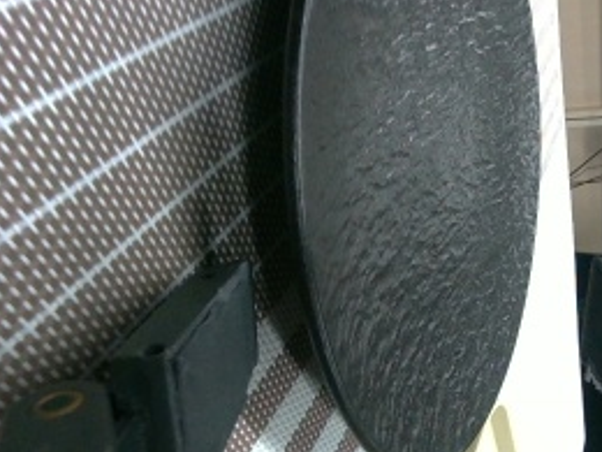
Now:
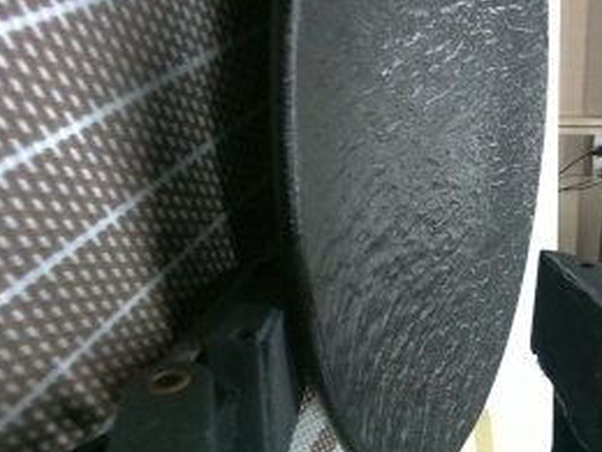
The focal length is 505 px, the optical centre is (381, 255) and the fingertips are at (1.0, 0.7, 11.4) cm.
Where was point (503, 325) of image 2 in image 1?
[510, 329]
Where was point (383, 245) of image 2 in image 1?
[388, 273]
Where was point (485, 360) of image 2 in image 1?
[493, 362]
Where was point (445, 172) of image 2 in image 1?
[444, 200]
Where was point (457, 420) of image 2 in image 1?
[467, 418]
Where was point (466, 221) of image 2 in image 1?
[468, 239]
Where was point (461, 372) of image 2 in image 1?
[471, 374]
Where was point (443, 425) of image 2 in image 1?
[454, 422]
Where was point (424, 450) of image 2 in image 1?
[436, 444]
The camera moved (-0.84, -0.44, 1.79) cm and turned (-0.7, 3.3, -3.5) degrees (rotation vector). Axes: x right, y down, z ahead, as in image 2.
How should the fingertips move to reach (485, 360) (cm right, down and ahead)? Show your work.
Same point in image 1: (493, 362)
Lens distortion: small
Corrected for the turn = (493, 362) rotated by (0.7, -3.3, 3.5) degrees = (456, 360)
Parallax in x = 456 − 485 = -29 px
Pixels from centre = 456 − 381 = 75 px
Depth = (focal length × move right − pixels from centre × move ahead) ÷ parallax = (505 × (-0.84) − 75 × 1.79) ÷ (-29) = (-424.2 − 134.25) ÷ (-29) = -558.45 ÷ (-29) = 19.3 cm
Right of the camera = (x − centre x) × depth ÷ focal length = (485 − 381) × 19.3 ÷ 505 = 4.0 cm
Down from the camera = (y − centre y) × depth ÷ focal length = (360 − 255) × 19.3 ÷ 505 = 4.0 cm
Offset = (right, down, depth) − fingertips = (4.0, 4.0, 19.3) − (1.0, 0.7, 11.4) = (3.0, 3.3, 7.9) cm
Is that point where the fingertips would close? no
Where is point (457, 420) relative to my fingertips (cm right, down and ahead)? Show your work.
Same point in image 1: (467, 418)
Lens distortion: small
Corrected for the turn = (467, 418) rotated by (0.7, -3.3, 3.5) degrees = (427, 414)
Parallax in x = 427 − 457 = -30 px
Pixels from centre = 427 − 381 = 46 px
Depth = (focal length × move right − pixels from centre × move ahead) ÷ parallax = (505 × (-0.84) − 46 × 1.79) ÷ (-30) = (-424.2 − 82.34) ÷ (-30) = -506.54 ÷ (-30) = 16.9 cm
Right of the camera = (x − centre x) × depth ÷ focal length = (457 − 381) × 16.9 ÷ 505 = 2.5 cm
Down from the camera = (y − centre y) × depth ÷ focal length = (420 − 255) × 16.9 ÷ 505 = 5.5 cm
Offset = (right, down, depth) − fingertips = (2.5, 5.5, 16.9) − (1.0, 0.7, 11.4) = (1.5, 4.8, 5.5) cm
Is that point where the fingertips would close? no
